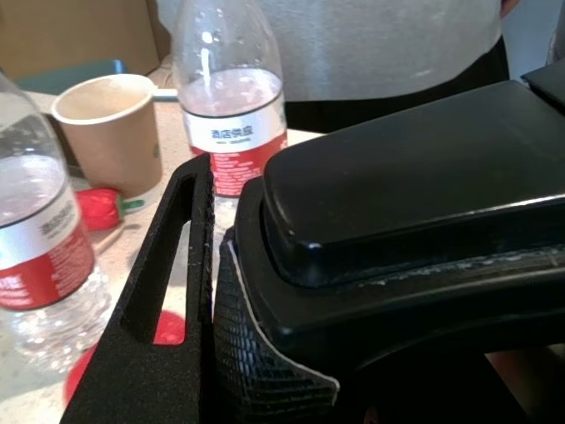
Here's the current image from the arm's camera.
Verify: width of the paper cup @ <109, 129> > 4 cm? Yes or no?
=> Yes.
